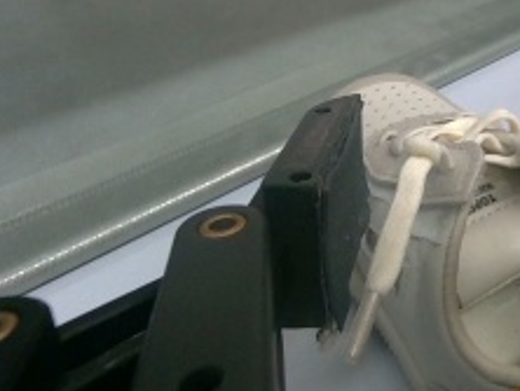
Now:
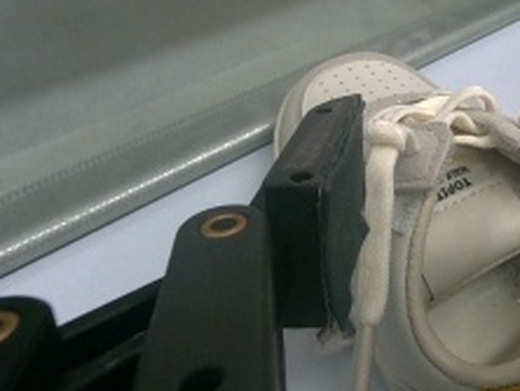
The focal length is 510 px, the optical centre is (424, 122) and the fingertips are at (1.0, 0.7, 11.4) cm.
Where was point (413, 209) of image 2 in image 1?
[448, 222]
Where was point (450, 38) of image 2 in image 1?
[467, 60]
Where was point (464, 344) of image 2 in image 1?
[493, 348]
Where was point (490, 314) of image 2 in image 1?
[511, 324]
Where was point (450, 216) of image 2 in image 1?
[478, 229]
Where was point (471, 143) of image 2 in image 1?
[498, 162]
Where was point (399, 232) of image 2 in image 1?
[434, 243]
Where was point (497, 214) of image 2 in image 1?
out of view
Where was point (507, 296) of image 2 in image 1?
out of view
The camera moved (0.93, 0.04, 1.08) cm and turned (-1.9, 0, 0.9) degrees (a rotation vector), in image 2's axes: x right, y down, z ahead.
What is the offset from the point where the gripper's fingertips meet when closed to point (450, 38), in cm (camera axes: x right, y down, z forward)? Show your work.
Same point in image 1: (467, 60)
Lens distortion: small
With the camera's turn undone = (467, 60) rotated by (1.9, 0, -0.9) degrees = (466, 42)
Parallax in x = 466 - 450 = 16 px
Pixels from centre = 466 - 424 = 42 px
Depth = (focal length × move right - pixels from centre × move ahead) / parallax = (510 × 0.93 - 42 × 1.08) / 16 = (474.3 - 45.36) / 16 = 428.94 / 16 = 26.8 cm
Right of the camera = (x - centre x) × depth / focal length = (450 - 424) × 26.8 / 510 = 1.4 cm
Down from the camera = (y - centre y) × depth / focal length = (38 - 122) × 26.8 / 510 = -4.4 cm
From the fingertips = (right, down, depth) - fingertips = (1.4, -4.4, 26.8) - (1.0, 0.7, 11.4) = (0.4, -5.1, 15.4) cm
Between the fingers? no
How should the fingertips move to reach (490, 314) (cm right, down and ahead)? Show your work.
Same point in image 1: (511, 324)
Lens distortion: small
With the camera's turn undone = (511, 324) rotated by (1.9, 0, -0.9) degrees = (513, 303)
Parallax in x = 513 - 490 = 23 px
Pixels from centre = 513 - 424 = 89 px
Depth = (focal length × move right - pixels from centre × move ahead) / parallax = (510 × 0.93 - 89 × 1.08) / 23 = (474.3 - 96.12) / 23 = 378.18 / 23 = 16.4 cm
Right of the camera = (x - centre x) × depth / focal length = (490 - 424) × 16.4 / 510 = 2.1 cm
Down from the camera = (y - centre y) × depth / focal length = (314 - 122) × 16.4 / 510 = 6.2 cm
From the fingertips = (right, down, depth) - fingertips = (2.1, 6.2, 16.4) - (1.0, 0.7, 11.4) = (1.1, 5.5, 5.0) cm
Between the fingers? no
